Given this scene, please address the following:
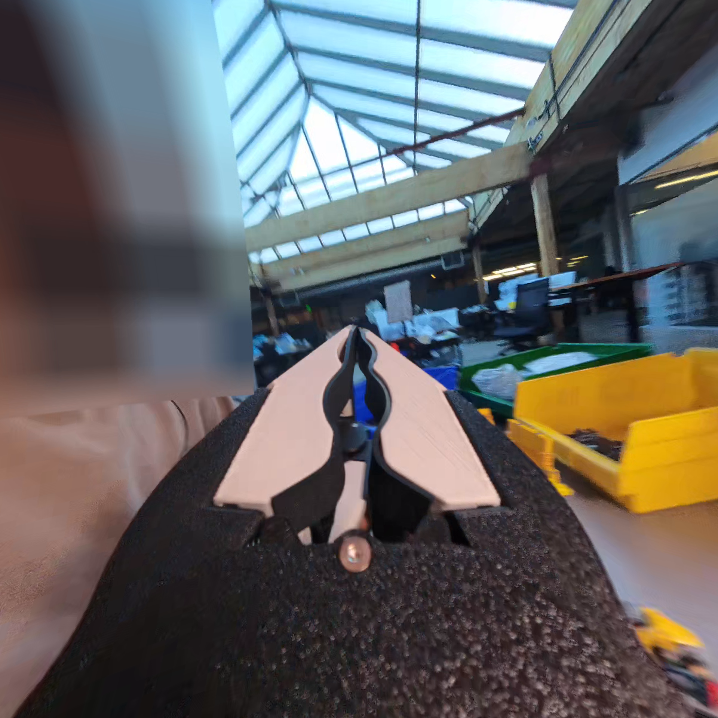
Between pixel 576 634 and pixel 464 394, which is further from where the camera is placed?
pixel 464 394

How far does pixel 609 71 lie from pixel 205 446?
577.2 centimetres

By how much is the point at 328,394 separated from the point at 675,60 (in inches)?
246.72

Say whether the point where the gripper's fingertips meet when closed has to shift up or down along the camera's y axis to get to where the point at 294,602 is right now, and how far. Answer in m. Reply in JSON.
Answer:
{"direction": "down", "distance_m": 0.051}

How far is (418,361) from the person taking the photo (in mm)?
2991

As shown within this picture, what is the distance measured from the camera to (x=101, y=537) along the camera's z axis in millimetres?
220

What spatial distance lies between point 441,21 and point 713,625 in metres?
6.006

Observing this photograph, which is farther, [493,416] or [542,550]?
[493,416]

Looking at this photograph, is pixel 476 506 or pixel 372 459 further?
pixel 372 459

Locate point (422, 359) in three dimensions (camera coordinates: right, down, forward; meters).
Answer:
(0.628, 0.002, 3.000)

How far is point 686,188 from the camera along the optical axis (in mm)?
4087

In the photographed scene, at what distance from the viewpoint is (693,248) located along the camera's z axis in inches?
160.94

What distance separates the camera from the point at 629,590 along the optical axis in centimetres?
23.3

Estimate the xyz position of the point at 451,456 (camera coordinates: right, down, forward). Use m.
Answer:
(0.023, 0.024, 0.074)

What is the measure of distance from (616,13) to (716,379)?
4.720 metres

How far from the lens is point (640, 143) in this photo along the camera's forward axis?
4.433m

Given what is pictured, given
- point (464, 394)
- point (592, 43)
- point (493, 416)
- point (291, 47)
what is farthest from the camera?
point (291, 47)

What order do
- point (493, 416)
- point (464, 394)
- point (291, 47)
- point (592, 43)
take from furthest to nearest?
point (291, 47)
point (592, 43)
point (464, 394)
point (493, 416)

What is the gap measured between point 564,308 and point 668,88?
3374 millimetres

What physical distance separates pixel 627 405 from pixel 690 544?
274 millimetres

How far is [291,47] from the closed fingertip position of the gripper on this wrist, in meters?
6.512

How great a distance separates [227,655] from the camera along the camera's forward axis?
4.1 centimetres

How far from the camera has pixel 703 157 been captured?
381.9 cm

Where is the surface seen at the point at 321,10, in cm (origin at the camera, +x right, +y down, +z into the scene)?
(-50.7, -465.3, 402.3)

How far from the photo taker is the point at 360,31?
423.9 cm

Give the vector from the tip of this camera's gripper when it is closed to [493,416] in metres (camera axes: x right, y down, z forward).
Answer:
(0.279, 0.134, 0.472)

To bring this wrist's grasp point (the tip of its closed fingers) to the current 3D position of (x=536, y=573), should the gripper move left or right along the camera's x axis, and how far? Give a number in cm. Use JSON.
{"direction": "right", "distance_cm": 3.1}
